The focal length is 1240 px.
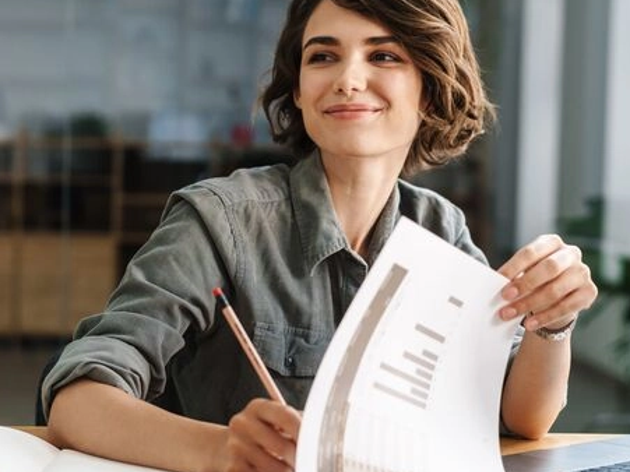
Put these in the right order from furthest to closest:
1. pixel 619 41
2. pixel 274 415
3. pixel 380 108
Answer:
1. pixel 619 41
2. pixel 380 108
3. pixel 274 415

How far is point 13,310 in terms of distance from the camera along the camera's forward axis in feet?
17.1

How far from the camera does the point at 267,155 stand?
518 centimetres

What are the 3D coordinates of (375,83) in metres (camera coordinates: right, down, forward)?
(0.08, -0.20, 1.65)

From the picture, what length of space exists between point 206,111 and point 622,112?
167cm

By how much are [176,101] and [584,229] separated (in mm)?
1735

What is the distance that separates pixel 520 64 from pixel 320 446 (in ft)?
13.1

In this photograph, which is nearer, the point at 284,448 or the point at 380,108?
the point at 284,448

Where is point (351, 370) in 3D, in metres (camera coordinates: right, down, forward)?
(0.03, 0.12, 1.09)

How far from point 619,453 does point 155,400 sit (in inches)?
24.8

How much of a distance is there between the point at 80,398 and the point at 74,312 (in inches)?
158

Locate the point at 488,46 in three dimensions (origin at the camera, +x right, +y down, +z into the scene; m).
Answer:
(0.68, -0.74, 4.88)

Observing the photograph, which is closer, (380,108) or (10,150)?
(380,108)

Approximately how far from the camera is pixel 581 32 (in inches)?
190

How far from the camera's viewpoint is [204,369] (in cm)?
168

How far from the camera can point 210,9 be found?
510 cm

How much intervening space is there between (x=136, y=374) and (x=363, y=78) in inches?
20.2

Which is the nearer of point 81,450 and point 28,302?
point 81,450

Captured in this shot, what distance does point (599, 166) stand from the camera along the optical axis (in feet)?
15.9

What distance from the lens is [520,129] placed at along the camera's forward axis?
193 inches

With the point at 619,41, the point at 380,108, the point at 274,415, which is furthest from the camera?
the point at 619,41

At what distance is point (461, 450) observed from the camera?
1.21m

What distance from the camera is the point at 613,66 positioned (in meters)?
4.80
